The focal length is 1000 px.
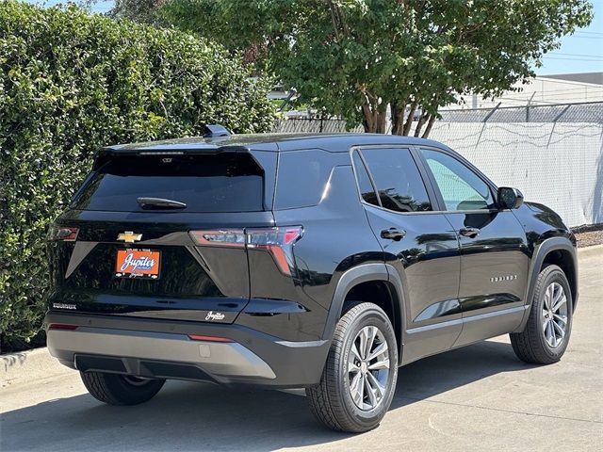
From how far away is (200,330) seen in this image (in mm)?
5559

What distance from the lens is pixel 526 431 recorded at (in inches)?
241

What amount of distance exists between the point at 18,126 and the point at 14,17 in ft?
2.78

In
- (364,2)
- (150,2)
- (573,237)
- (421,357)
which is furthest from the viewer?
(150,2)

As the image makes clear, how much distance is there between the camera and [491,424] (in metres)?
6.30

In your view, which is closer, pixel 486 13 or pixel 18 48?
pixel 18 48

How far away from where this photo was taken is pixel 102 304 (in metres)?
5.89

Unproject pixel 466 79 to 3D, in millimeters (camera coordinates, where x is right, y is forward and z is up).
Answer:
(2205, 13344, 1954)

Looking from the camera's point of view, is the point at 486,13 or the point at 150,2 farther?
the point at 150,2

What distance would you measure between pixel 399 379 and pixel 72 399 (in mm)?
2442

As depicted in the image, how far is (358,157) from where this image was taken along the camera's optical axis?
6562mm

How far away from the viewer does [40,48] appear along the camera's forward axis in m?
8.06

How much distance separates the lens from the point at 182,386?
7586 mm

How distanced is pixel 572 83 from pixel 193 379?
4089 cm

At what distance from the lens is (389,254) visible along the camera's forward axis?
632 cm

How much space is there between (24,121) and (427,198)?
127 inches

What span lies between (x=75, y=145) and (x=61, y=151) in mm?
162

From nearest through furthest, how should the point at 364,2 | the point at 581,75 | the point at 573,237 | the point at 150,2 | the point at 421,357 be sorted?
the point at 421,357, the point at 573,237, the point at 364,2, the point at 150,2, the point at 581,75

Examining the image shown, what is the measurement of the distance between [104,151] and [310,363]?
74.9 inches

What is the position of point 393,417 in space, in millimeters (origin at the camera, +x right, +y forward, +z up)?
(600, 6535, -1252)

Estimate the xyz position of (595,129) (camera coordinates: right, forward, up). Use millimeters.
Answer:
(5748, 19531, 1885)

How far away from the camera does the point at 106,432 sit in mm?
6336

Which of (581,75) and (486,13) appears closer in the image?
(486,13)
